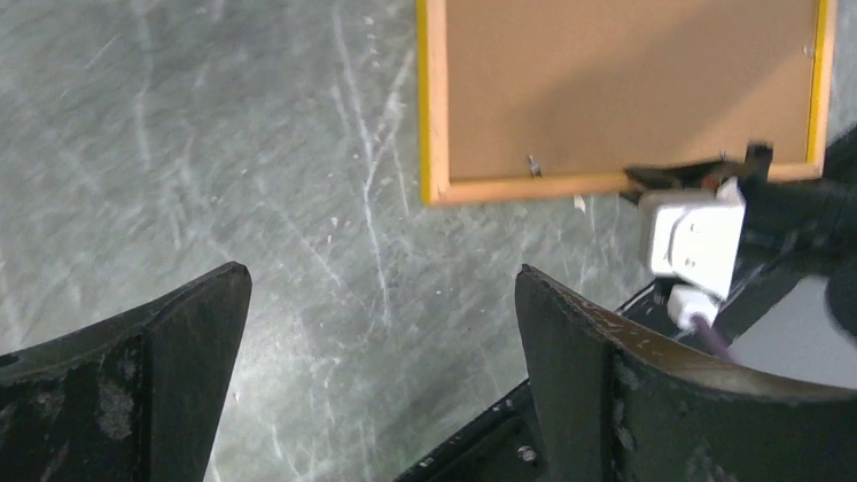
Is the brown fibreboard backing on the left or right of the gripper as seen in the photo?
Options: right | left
right
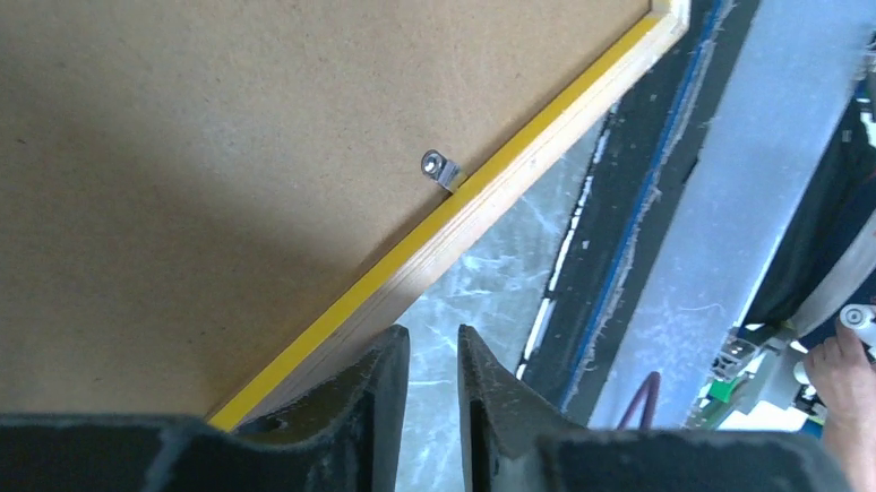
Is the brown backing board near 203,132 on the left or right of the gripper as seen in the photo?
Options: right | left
left
